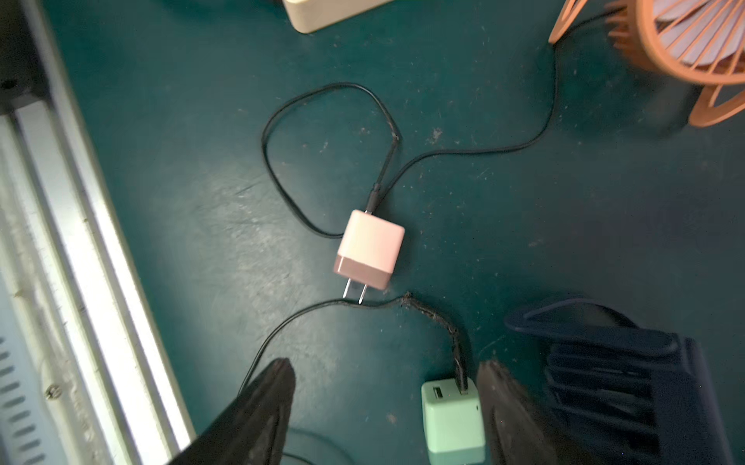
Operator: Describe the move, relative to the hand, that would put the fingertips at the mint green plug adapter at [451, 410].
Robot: right: 4.9 cm, down: 10.1 cm, forward: 4.8 cm
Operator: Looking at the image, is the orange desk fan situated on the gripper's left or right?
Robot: right
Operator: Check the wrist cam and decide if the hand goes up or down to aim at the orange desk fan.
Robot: up
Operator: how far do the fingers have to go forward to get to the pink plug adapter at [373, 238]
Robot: about 10.2 cm
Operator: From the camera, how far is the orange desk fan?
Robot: about 16.8 cm
